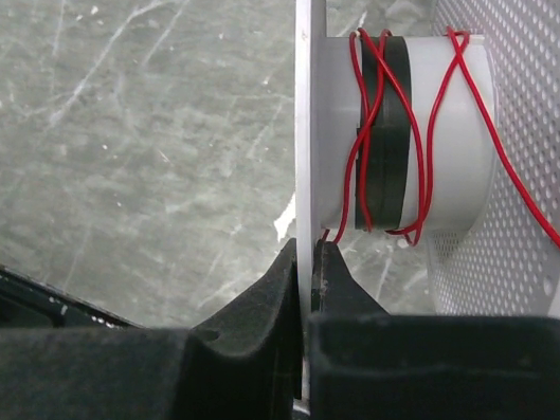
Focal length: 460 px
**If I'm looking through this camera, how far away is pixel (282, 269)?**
~120 mm

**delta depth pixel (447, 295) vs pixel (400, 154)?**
~52 mm

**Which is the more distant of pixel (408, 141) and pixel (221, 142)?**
Pixel (221, 142)

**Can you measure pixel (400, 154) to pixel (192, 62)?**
~241 mm

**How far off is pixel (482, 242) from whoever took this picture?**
~155 mm

